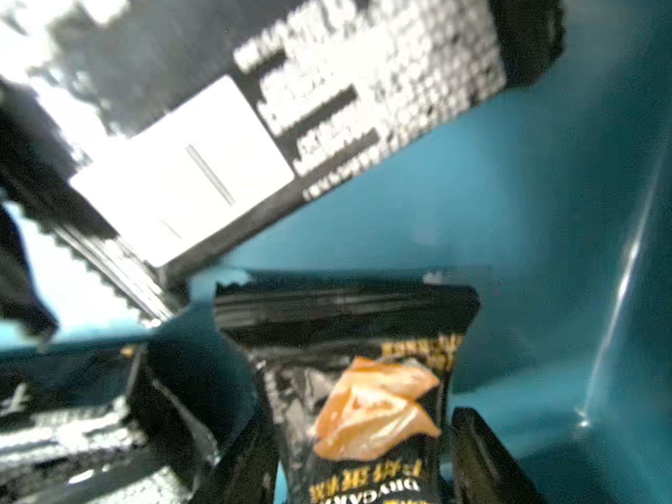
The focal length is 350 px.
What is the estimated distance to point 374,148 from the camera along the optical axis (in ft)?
0.203

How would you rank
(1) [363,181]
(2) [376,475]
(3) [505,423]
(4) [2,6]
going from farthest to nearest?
(3) [505,423]
(2) [376,475]
(1) [363,181]
(4) [2,6]

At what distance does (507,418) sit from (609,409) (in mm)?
35

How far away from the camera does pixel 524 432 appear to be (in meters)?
0.118

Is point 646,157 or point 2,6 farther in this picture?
point 646,157

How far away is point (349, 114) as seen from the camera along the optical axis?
5.7 cm

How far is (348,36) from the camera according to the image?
0.165ft

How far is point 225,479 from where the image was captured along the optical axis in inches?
2.94

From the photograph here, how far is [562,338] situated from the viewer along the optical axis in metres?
0.100

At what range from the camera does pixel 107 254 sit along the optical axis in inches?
2.60

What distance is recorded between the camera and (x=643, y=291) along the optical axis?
0.293ft

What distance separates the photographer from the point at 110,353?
82mm

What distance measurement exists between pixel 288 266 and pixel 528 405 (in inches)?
3.71

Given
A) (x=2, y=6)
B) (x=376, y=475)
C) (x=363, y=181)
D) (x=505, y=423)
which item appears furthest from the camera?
(x=505, y=423)

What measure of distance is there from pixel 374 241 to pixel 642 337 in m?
0.085

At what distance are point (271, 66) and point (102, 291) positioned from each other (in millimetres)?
55

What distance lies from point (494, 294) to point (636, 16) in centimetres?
6.0

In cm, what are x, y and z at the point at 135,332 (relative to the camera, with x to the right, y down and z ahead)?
(-4.2, 1.6, 8.1)

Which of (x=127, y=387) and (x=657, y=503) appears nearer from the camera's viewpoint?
(x=127, y=387)

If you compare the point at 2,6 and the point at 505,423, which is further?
the point at 505,423

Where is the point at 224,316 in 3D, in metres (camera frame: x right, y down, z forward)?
(-0.023, 0.012, 0.076)

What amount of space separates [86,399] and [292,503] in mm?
51

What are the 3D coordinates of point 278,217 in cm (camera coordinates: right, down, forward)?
(-1.0, -0.6, 6.6)
